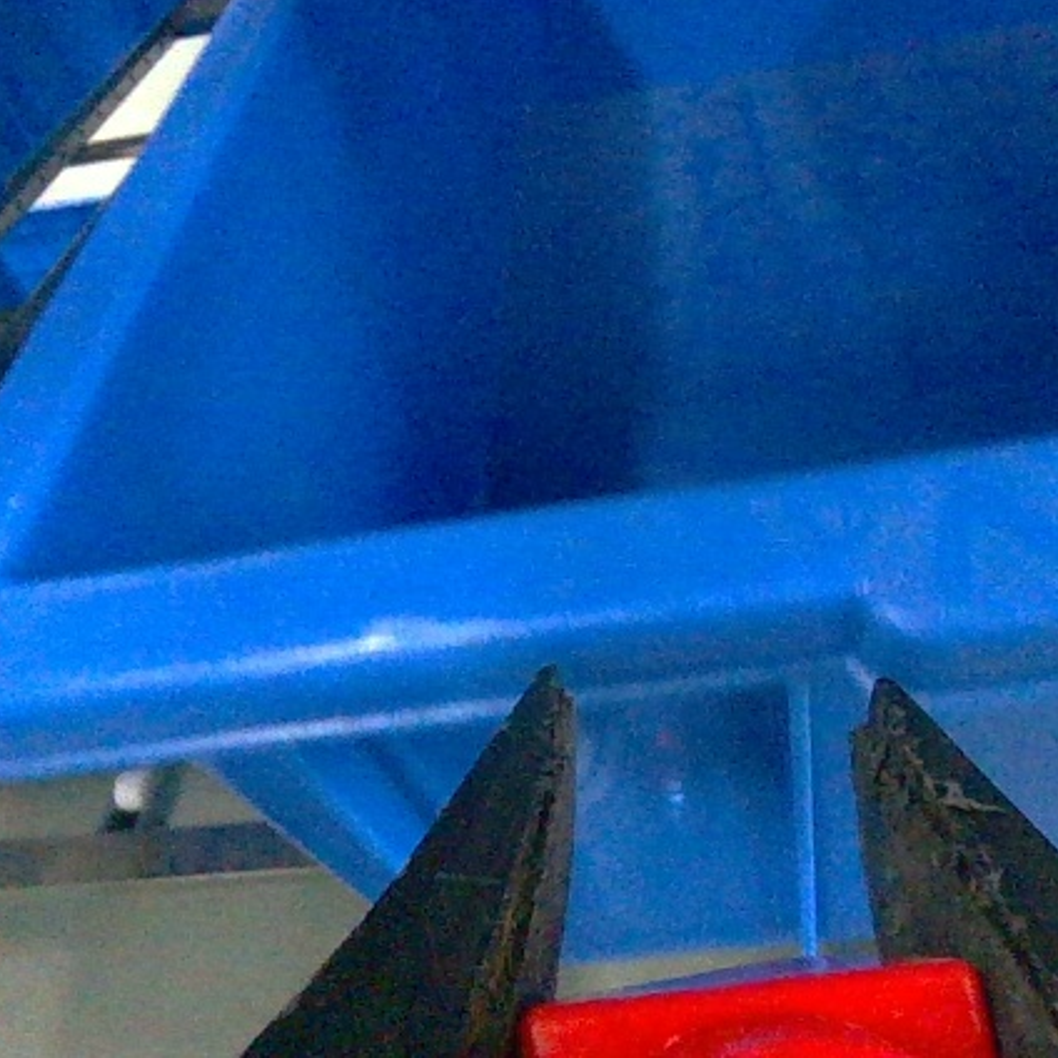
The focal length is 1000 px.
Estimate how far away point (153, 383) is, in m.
0.162
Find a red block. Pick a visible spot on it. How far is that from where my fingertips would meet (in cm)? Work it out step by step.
Where the fingertips would meet: at (710, 703), depth ≈ 10.1 cm
Red block: at (754, 1011), depth ≈ 6.7 cm
Forward = object depth - fingertip depth = 6.7 - 10.1 = -3.4 cm
Right of the fingertips ≈ 0.0 cm
Down from the fingertips ≈ 1.3 cm
Distance = √(forward² + right² + down²) = √((-3.4)² + 0.0² + 1.3²) = 3.6 cm
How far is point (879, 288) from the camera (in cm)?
39.9
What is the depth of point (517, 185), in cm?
46.9
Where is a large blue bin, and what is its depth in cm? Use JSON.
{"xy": [555, 585], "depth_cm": 11.1}
